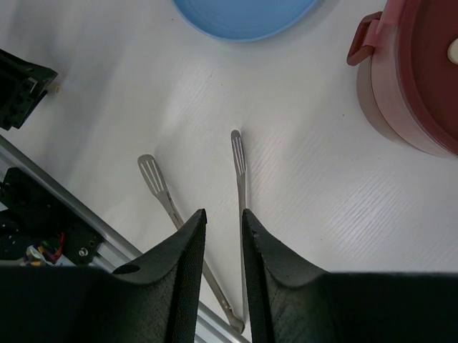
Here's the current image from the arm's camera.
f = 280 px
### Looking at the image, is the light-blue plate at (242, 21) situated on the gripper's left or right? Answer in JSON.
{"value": "right"}

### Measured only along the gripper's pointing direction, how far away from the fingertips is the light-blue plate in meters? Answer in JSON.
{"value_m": 0.263}

